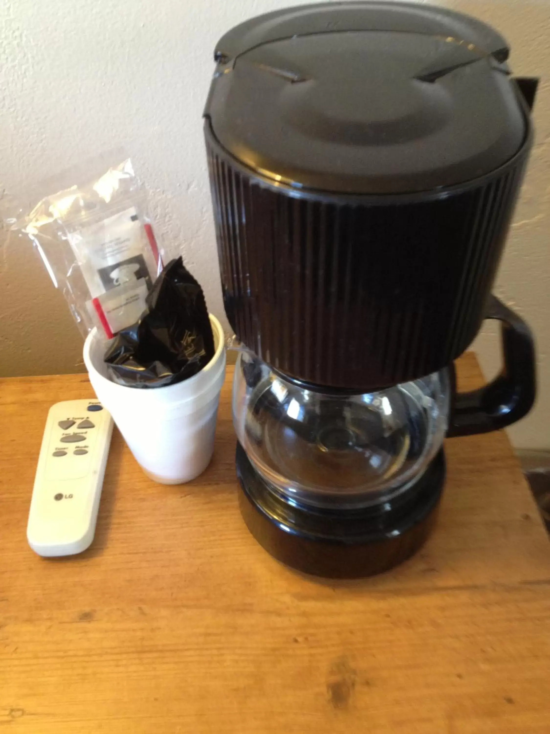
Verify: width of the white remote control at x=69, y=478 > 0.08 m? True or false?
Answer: False
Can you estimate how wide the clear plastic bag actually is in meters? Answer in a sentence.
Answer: From the image, the width of the clear plastic bag is estimated at 0.097 m.
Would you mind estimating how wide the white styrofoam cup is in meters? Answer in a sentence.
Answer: Edge to edge, the white styrofoam cup spans 0.097 m.
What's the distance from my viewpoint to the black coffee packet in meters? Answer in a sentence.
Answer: The z-distance from the camera to the black coffee packet is 0.570 m.
